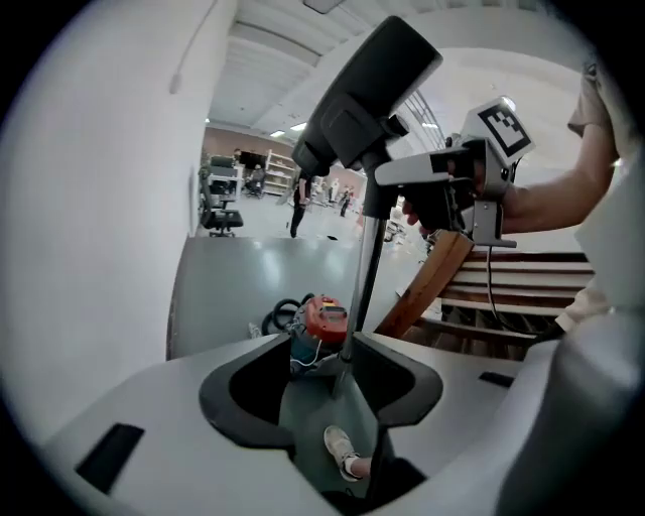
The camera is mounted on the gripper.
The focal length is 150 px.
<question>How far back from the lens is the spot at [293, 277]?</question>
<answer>154.8 centimeters, roughly.</answer>
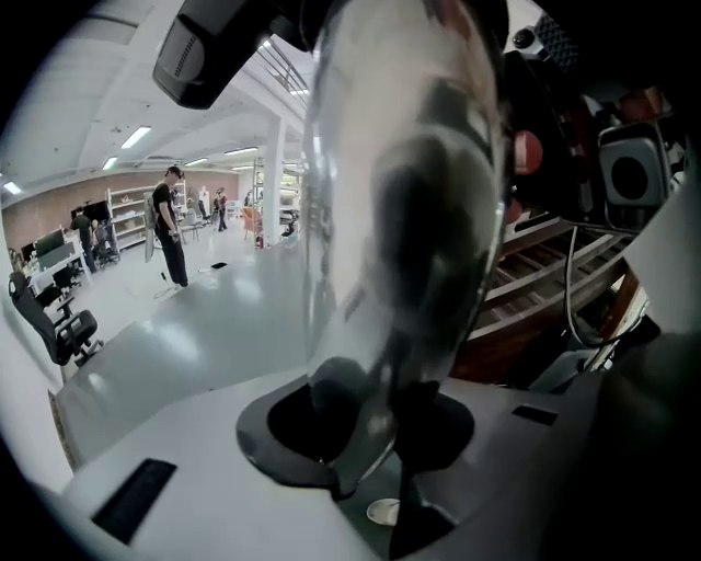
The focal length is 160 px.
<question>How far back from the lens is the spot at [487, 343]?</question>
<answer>67.2 centimeters, roughly.</answer>
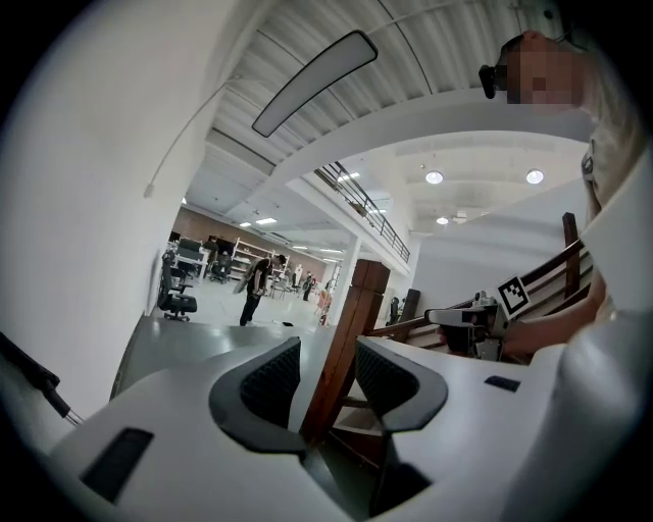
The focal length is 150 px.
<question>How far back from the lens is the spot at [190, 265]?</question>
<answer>386.2 centimeters, roughly.</answer>
